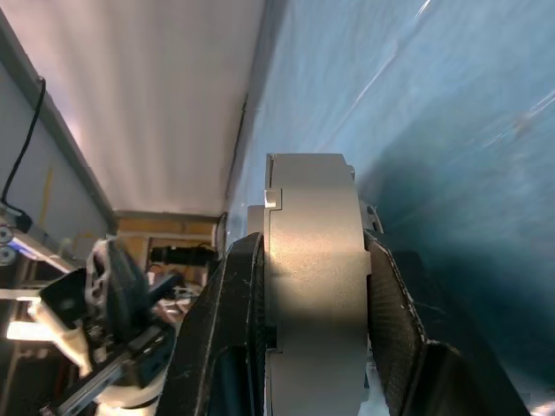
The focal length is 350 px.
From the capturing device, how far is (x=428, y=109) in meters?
0.12

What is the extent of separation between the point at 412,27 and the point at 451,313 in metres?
0.12

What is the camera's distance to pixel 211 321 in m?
0.07

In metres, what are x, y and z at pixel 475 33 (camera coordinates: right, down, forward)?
(0.058, -0.051, 0.102)

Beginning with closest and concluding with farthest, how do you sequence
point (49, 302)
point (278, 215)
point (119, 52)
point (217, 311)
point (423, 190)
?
point (217, 311) < point (278, 215) < point (423, 190) < point (49, 302) < point (119, 52)

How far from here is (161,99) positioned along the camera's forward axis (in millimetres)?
836

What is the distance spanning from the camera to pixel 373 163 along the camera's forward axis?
161 mm

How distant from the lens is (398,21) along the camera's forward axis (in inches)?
5.82

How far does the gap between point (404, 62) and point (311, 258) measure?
102mm

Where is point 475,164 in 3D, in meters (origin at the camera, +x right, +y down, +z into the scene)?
(0.055, -0.012, 0.097)

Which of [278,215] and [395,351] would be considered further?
[278,215]

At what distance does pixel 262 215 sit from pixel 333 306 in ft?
0.11

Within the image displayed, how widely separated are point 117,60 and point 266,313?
0.80 m

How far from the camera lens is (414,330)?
2.39 inches

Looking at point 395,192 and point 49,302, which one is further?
point 49,302

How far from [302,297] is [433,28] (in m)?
0.10

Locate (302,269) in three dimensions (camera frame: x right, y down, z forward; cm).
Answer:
(0.6, 1.4, 8.1)

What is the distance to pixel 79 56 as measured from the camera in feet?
2.31

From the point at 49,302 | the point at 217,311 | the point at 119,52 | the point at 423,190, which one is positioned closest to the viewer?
the point at 217,311

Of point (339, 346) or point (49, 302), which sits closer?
point (339, 346)

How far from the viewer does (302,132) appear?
0.30 metres

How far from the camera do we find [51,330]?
0.685 ft

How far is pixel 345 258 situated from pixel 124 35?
75.7 cm
